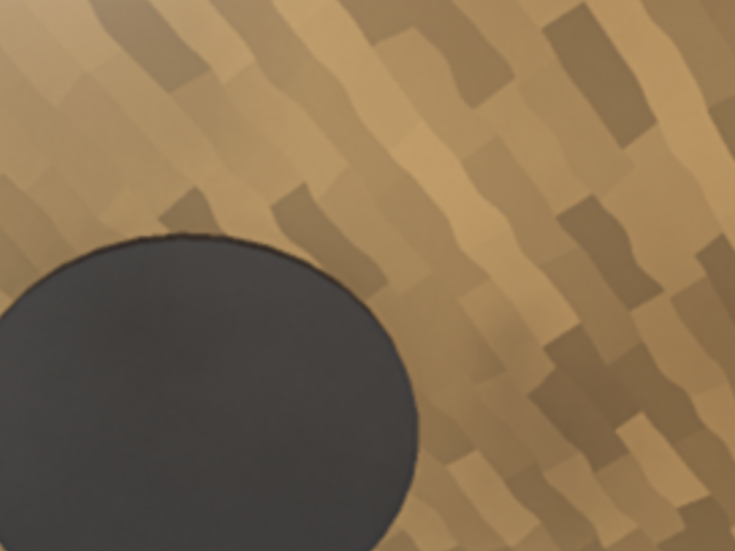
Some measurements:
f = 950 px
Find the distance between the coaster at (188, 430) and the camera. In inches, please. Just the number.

7.7

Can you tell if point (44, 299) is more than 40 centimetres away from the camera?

No

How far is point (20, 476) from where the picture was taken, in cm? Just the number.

19.4

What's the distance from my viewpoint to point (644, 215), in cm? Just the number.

19.3

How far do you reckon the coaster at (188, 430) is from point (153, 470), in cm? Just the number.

1.3

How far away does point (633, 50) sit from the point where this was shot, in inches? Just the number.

7.0

